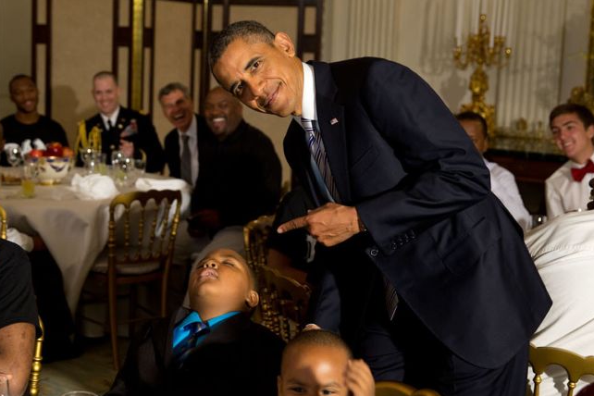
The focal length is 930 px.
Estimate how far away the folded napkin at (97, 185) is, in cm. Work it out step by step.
Edge pixels: (70, 188), (117, 188)
Actual span ≈ 25.2 cm
Span in the image = 117 - 70 = 47 px
Depth = focal length · actual span / span in the image = 930 · 25.2 / 47 = 498.6 cm
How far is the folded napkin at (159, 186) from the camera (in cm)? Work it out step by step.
Edge pixels: (138, 178), (189, 205)
Actual span ≈ 33.7 cm
Span in the image = √((189 - 138)² + (205 - 178)²) = 58 px
Depth = focal length · actual span / span in the image = 930 · 33.7 / 58 = 540.4 cm
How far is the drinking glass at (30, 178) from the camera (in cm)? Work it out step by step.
Edge pixels: (31, 158), (28, 198)
Actual span ≈ 22.6 cm
Span in the image = √((31 - 28)² + (198 - 158)²) = 40 px
Depth = focal length · actual span / span in the image = 930 · 22.6 / 40 = 525.5 cm
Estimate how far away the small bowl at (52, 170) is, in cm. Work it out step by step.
Edge pixels: (37, 167), (70, 167)
Actual span ≈ 18.4 cm
Span in the image = 70 - 37 = 33 px
Depth = focal length · actual span / span in the image = 930 · 18.4 / 33 = 518.5 cm
